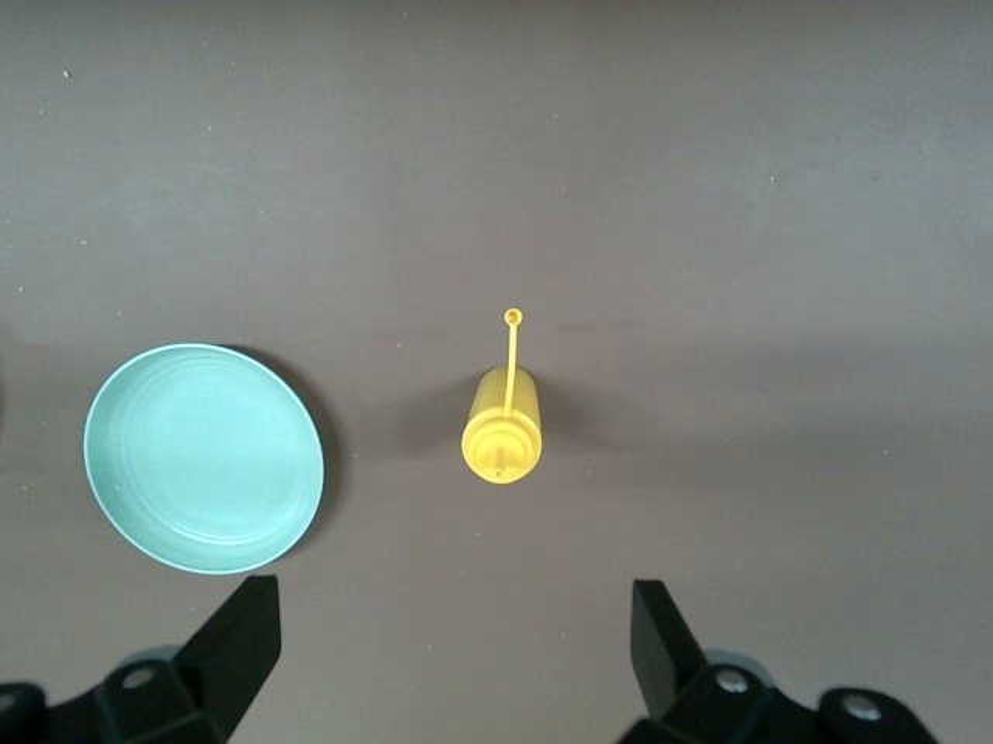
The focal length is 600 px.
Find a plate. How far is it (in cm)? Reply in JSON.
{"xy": [205, 458], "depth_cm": 50.8}
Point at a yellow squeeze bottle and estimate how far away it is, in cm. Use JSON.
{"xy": [501, 437], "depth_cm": 34.6}
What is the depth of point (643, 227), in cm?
46.3
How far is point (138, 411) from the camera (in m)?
0.497
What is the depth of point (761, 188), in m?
0.455
